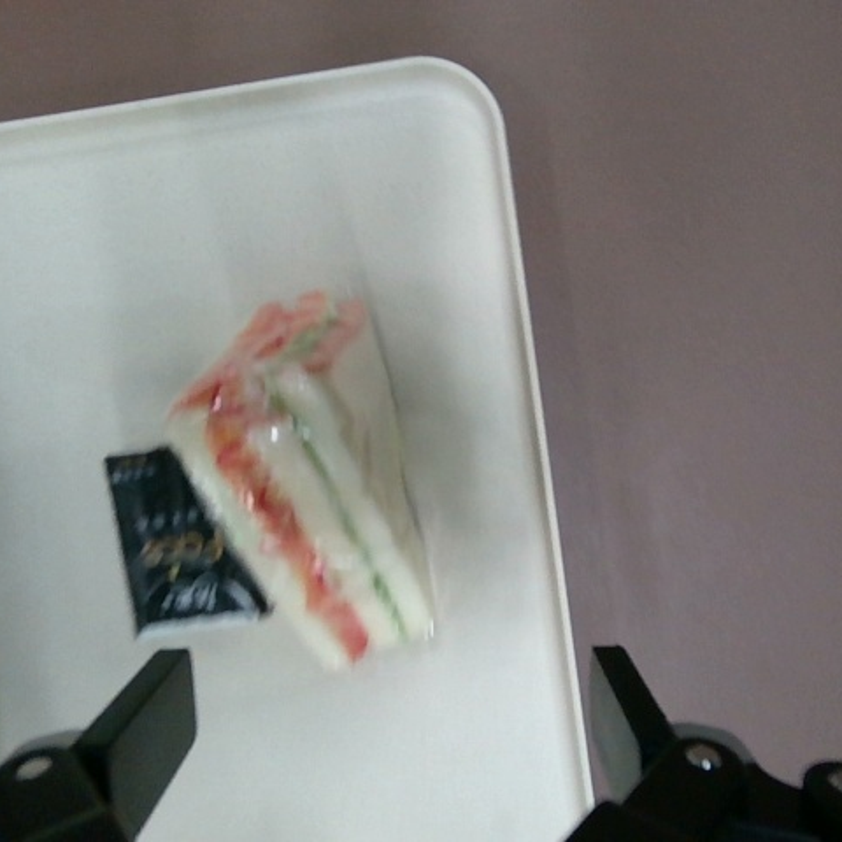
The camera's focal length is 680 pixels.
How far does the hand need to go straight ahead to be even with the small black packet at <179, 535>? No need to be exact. 103mm
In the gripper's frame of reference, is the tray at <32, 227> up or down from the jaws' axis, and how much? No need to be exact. up: 119mm
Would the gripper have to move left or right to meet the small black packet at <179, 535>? left
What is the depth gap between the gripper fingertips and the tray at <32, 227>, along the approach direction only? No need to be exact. 150mm
